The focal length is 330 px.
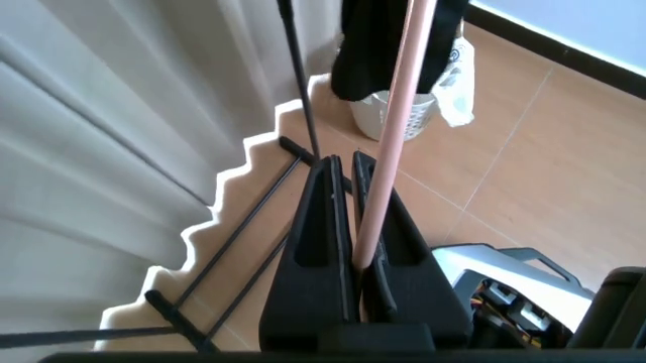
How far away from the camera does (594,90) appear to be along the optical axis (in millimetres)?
1377

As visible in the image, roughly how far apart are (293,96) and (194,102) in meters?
0.59

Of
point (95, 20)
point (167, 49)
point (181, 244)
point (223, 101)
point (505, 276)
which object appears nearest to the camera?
point (95, 20)

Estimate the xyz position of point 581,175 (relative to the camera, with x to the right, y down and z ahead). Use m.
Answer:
(1.001, -0.017, 1.243)

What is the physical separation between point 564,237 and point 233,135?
4.075ft

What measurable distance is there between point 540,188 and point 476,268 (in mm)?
571

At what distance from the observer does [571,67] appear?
1.43m

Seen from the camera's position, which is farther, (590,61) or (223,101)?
(590,61)

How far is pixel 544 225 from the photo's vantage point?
1.19m

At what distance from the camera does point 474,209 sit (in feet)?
4.04

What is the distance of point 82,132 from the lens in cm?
67.1

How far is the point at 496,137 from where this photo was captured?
4.375 ft

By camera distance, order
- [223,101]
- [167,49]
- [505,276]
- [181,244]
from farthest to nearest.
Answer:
[181,244] → [223,101] → [505,276] → [167,49]

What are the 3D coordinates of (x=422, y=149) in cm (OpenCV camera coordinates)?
(42.0, -12.6, 134.1)

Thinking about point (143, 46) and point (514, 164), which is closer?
point (143, 46)

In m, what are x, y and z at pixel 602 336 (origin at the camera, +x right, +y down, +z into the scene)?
(0.287, 0.158, 0.331)

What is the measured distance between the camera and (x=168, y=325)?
1.16 meters

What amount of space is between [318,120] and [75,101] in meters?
0.93

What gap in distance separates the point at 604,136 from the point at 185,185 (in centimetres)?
158.5

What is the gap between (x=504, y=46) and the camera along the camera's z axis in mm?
1500

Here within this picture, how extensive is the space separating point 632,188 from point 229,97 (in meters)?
1.49

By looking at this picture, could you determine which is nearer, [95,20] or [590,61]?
[95,20]

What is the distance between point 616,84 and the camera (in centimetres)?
136.0
